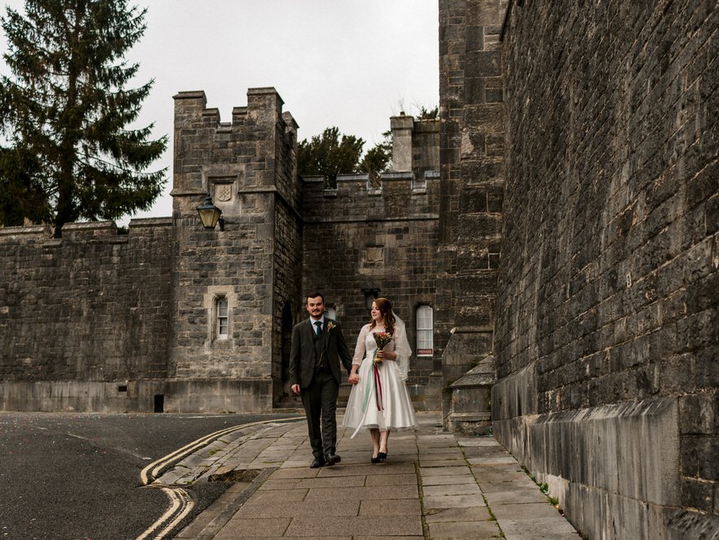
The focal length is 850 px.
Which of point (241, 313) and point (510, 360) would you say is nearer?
point (510, 360)

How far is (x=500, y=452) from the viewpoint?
8.91 m

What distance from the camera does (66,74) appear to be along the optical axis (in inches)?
1152

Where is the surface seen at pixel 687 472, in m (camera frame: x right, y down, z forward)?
(1.37, 0.84, 3.56)

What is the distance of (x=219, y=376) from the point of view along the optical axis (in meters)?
20.5

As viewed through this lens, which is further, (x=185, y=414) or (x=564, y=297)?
(x=185, y=414)

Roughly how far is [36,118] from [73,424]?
18.5 metres

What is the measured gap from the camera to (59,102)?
29025mm

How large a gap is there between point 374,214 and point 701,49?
67.0 feet

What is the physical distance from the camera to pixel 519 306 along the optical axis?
8.95 m

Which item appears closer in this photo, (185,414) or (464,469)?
(464,469)

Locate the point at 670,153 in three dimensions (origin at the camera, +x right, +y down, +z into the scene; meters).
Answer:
(1.48, -0.55, 4.03)

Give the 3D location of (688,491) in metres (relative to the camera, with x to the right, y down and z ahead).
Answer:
(1.37, 0.92, 3.53)

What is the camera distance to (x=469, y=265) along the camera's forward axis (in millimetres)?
12032

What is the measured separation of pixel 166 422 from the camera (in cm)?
1426

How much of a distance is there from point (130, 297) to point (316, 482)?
15.9 m

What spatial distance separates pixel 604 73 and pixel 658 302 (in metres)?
1.93

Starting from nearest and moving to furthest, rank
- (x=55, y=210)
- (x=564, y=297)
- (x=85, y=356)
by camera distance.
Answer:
1. (x=564, y=297)
2. (x=85, y=356)
3. (x=55, y=210)

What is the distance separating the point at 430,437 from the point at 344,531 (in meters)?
5.22

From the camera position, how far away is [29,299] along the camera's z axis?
2320cm

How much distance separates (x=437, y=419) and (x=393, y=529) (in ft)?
29.8

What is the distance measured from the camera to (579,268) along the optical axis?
585cm

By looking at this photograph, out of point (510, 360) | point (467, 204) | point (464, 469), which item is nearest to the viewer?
point (464, 469)
